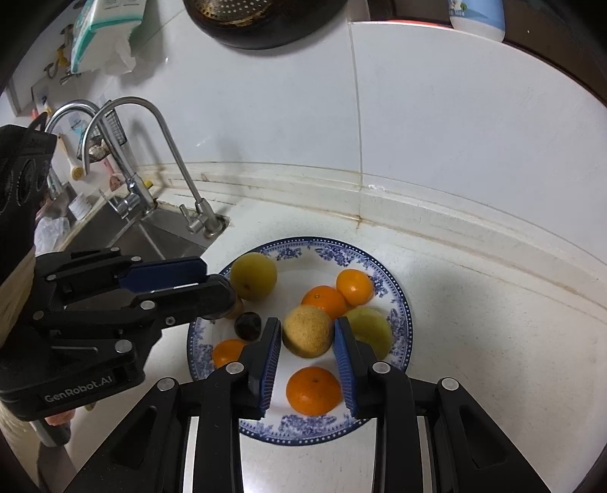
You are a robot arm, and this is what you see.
**Question:** Estimate how far from the lens the point at x=286, y=313 is.
Options: 47.8 cm | 99.5 cm | 23.0 cm | 11.0 cm
**Answer:** 23.0 cm

**Question:** Estimate how far from the lens the point at x=328, y=82 is.
Options: 32.5 cm | 19.6 cm
**Answer:** 19.6 cm

**Question:** Estimate how far from the lens the point at x=222, y=205 is.
Options: 25.2 cm | 38.9 cm
**Answer:** 38.9 cm

**Question:** Estimate how far from the lens the point at x=480, y=249 is.
Options: 23.2 cm | 14.9 cm
**Answer:** 23.2 cm

**Question:** Estimate how far from the lens the point at x=218, y=349 is.
Options: 12.3 cm | 18.7 cm
**Answer:** 18.7 cm

**Question:** Estimate how far from the lens the point at x=421, y=219 is.
Options: 3.5 cm | 25.6 cm | 13.2 cm | 6.8 cm
**Answer:** 25.6 cm

